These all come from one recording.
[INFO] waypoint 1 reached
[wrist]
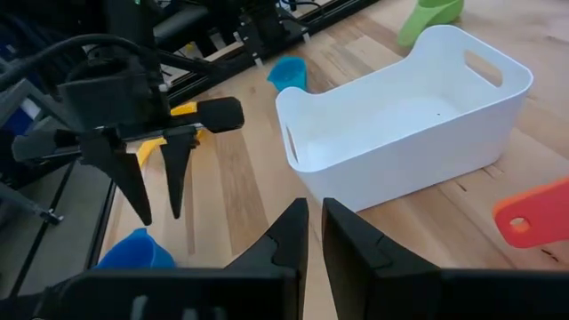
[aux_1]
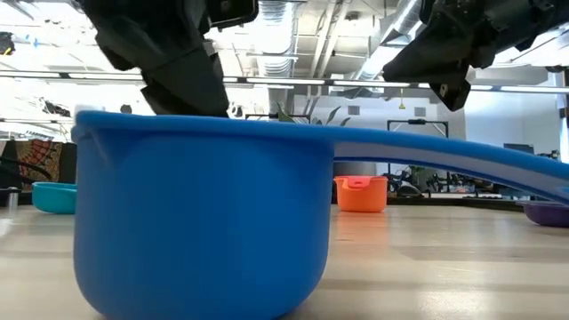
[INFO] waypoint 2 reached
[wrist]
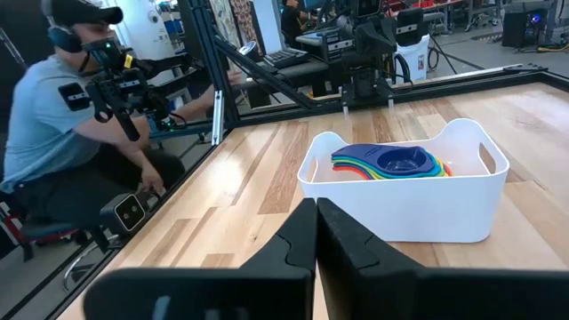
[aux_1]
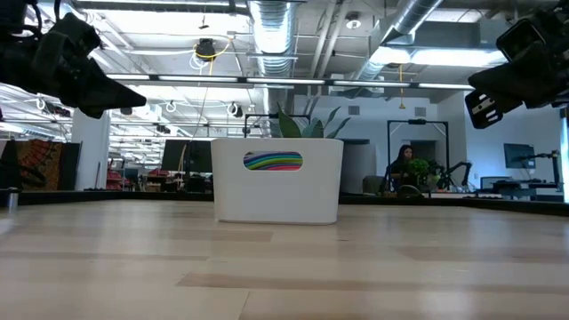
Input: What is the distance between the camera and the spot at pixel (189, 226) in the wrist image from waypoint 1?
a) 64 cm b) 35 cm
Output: b)
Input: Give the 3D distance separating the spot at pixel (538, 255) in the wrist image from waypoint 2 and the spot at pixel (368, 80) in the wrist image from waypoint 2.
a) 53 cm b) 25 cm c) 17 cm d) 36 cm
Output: a)
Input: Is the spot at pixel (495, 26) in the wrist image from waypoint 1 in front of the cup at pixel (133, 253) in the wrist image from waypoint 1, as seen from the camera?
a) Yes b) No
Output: b)
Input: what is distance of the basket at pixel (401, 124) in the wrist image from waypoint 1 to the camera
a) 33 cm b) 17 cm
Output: a)
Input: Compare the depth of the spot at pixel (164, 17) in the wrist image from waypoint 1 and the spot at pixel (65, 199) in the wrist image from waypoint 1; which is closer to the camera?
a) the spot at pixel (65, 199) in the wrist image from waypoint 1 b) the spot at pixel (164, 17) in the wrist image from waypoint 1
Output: b)
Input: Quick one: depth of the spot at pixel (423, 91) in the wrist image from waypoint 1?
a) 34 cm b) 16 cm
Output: a)
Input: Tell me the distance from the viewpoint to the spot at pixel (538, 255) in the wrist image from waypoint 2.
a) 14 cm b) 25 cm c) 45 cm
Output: b)
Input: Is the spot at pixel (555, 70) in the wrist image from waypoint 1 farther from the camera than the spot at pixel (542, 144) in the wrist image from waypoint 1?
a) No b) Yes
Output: b)
